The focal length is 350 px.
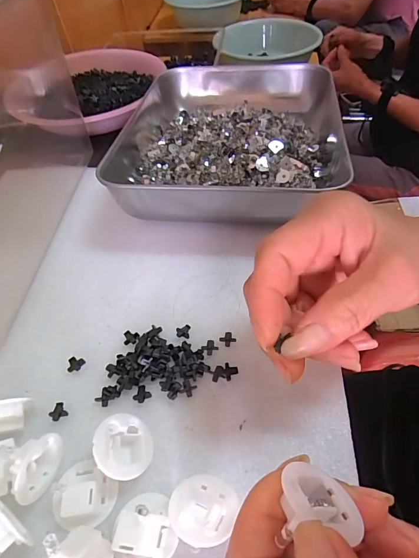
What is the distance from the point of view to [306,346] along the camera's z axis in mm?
157

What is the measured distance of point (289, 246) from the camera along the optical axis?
0.16 meters

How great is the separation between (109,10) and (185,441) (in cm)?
158.1

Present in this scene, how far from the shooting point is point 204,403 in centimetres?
21.2

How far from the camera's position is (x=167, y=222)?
308 millimetres

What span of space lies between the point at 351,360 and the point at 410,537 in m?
0.07

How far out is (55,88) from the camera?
16.87 inches

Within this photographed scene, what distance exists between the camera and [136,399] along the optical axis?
0.22m

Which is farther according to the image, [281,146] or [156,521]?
[281,146]

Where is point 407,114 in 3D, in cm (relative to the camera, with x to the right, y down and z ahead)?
(41.2, -34.0, 70.9)

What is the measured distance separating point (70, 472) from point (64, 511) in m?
0.02

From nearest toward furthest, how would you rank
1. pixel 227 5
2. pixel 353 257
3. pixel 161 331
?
pixel 353 257 < pixel 161 331 < pixel 227 5

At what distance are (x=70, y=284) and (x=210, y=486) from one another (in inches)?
7.17

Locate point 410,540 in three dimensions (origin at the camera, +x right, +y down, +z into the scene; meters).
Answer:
(0.077, 0.100, 0.126)

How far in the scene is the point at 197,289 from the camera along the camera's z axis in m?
0.27

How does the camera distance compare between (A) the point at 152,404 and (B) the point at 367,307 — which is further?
(A) the point at 152,404

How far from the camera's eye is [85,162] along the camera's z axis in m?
0.39

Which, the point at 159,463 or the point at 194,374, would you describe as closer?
the point at 159,463

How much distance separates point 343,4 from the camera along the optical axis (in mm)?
1274

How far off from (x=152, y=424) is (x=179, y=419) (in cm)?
1.6

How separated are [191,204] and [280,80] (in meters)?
0.26

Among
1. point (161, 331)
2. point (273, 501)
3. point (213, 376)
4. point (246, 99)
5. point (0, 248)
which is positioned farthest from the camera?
point (246, 99)

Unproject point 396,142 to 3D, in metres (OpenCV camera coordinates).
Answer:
(0.449, -0.325, 0.819)
